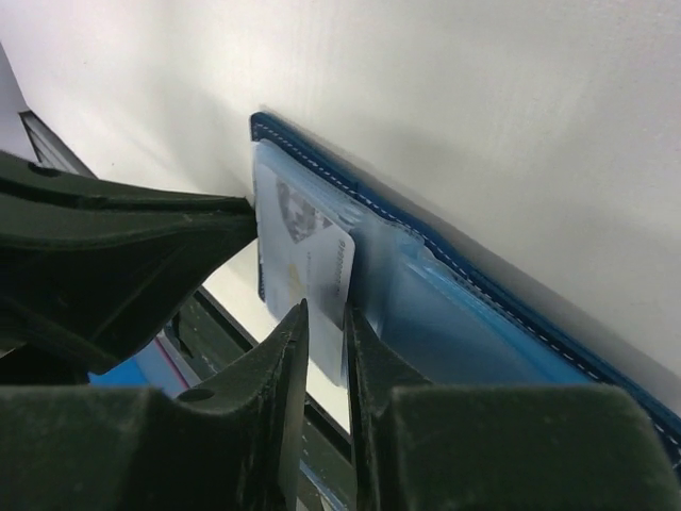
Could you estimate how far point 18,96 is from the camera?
52.5 cm or so.
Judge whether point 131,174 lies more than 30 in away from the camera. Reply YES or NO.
NO
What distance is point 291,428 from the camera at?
It's 9.0 cm away.
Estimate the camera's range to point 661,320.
Depth: 8.5 cm.
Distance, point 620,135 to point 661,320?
Roughly 3.9 cm in a straight line.
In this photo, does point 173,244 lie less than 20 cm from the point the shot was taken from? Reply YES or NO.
YES
